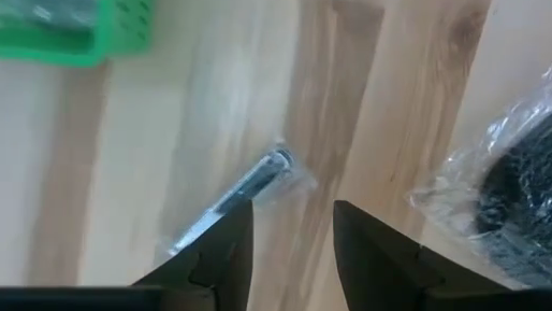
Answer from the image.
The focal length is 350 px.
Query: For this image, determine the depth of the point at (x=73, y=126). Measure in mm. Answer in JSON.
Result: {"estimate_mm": 191}
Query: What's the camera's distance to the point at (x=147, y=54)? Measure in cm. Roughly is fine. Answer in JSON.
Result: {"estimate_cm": 18}
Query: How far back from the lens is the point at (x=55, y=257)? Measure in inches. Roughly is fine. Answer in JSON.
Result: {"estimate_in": 8}
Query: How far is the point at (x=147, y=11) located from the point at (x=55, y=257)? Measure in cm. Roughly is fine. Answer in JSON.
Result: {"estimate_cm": 15}
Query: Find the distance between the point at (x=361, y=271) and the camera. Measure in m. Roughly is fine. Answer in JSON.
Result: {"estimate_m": 0.08}
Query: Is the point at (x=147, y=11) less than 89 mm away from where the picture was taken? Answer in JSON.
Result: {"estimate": false}
